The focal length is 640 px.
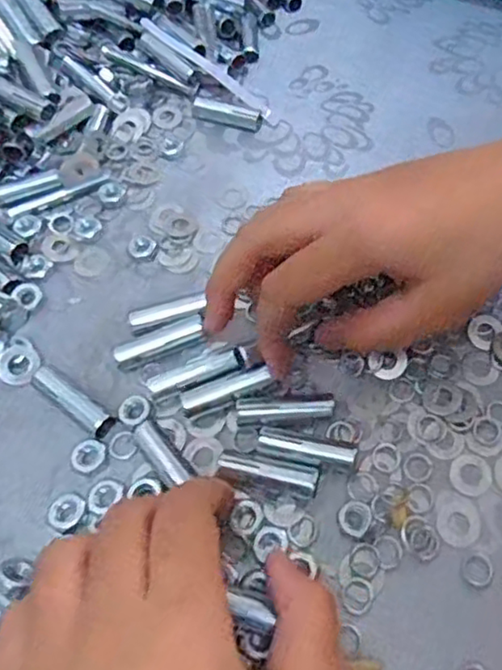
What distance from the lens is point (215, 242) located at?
31.9 centimetres

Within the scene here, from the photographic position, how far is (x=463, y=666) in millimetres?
224

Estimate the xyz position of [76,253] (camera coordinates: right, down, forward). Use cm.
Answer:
(-8.3, -4.2, 32.3)

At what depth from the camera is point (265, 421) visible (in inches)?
10.41

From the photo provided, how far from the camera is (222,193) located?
0.34 m

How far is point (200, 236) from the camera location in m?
0.32

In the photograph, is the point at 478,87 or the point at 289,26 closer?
the point at 478,87

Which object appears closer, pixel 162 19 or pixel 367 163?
pixel 367 163

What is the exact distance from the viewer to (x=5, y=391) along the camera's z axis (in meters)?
0.29

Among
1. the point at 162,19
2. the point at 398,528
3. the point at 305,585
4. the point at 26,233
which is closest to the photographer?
the point at 305,585

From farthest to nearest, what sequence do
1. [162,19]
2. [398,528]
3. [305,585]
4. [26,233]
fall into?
[162,19] → [26,233] → [398,528] → [305,585]

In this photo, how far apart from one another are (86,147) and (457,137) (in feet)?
0.67

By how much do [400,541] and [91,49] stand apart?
304 millimetres

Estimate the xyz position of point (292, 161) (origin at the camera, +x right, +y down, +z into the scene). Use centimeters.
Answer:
(2.3, -9.6, 34.1)

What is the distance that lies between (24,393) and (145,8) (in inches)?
9.19

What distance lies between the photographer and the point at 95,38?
365mm

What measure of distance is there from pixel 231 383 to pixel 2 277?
11.9 cm

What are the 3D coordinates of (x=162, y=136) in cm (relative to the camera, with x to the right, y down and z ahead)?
(-4.8, -11.2, 35.6)

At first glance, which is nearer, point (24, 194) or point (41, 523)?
point (41, 523)

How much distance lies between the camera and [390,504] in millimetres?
250

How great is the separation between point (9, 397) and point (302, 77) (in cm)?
23.8

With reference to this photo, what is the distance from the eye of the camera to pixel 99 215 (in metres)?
0.33

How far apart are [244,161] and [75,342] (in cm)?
12.9
